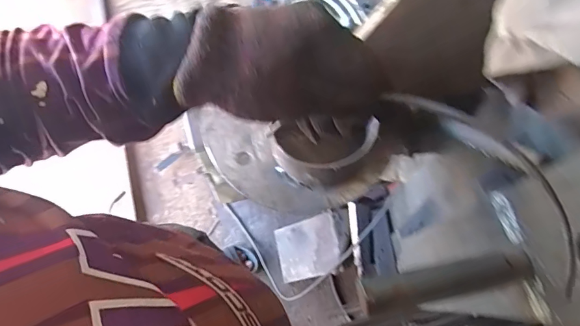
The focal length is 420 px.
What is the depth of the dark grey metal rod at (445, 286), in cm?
38.5
